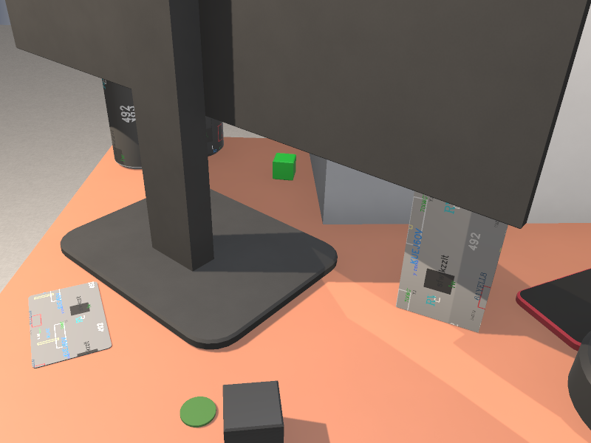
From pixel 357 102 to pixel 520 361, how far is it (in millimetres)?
230

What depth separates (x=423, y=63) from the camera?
0.281 meters

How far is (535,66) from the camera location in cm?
24.7

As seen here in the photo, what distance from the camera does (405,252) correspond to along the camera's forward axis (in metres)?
0.415

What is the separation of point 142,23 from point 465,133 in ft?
0.775

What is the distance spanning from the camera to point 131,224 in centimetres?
52.5

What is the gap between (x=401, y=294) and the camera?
435 millimetres

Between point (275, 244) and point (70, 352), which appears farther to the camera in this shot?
point (275, 244)

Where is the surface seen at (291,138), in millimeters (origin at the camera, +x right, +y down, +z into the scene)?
(-3, -56, 363)

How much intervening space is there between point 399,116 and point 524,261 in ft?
0.900

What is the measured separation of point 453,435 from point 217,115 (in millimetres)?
274

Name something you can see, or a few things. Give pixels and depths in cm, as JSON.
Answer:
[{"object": "monitor", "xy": [314, 92], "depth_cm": 33.5}, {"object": "cube", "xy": [284, 166], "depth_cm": 62.7}, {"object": "block", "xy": [253, 413], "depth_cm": 30.9}, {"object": "card", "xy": [66, 324], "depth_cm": 41.5}]

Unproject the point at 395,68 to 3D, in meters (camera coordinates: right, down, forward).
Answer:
(0.054, -0.083, 0.293)

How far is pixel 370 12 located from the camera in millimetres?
290

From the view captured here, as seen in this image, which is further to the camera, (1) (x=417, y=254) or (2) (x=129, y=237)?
(2) (x=129, y=237)

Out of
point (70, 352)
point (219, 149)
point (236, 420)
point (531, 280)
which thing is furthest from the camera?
point (219, 149)

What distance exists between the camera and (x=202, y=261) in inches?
18.38

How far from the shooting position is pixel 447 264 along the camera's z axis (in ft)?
1.326
